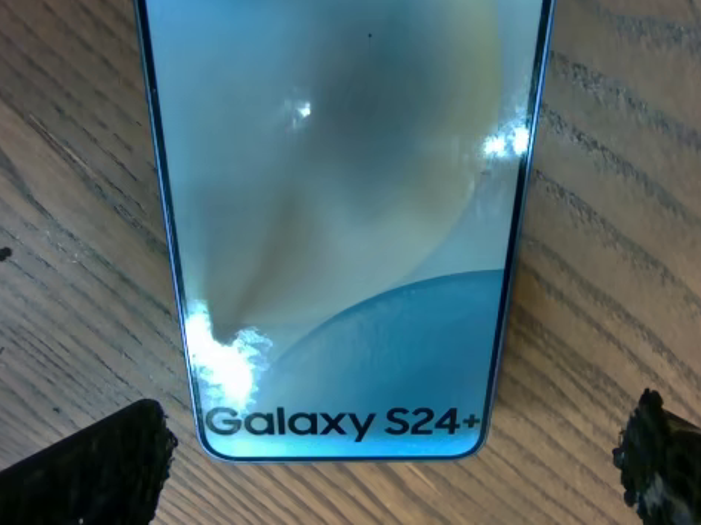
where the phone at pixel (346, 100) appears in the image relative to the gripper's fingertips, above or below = above
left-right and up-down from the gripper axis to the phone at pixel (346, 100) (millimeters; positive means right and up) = -10, 59
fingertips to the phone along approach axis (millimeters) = 27
